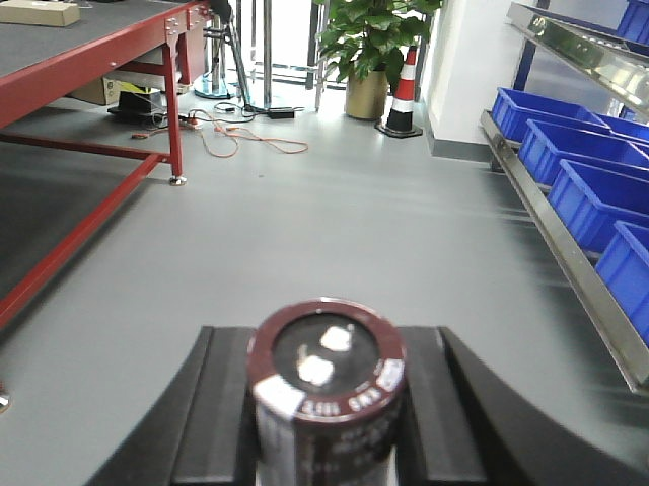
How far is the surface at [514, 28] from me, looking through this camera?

Approximately 8.0 feet.

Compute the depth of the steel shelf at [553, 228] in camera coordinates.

Approximately 5.6 feet.

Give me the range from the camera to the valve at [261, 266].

Valve not found.

